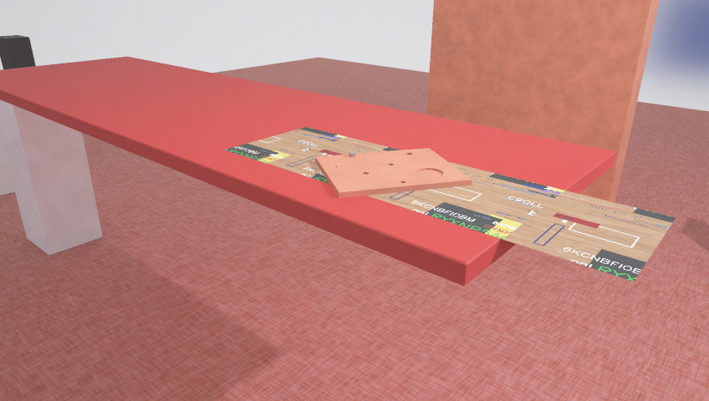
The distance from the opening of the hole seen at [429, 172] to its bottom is 0.003 meters.
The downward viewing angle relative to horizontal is 23°.
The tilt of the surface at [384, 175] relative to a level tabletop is 0°.
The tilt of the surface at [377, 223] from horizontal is 0°.
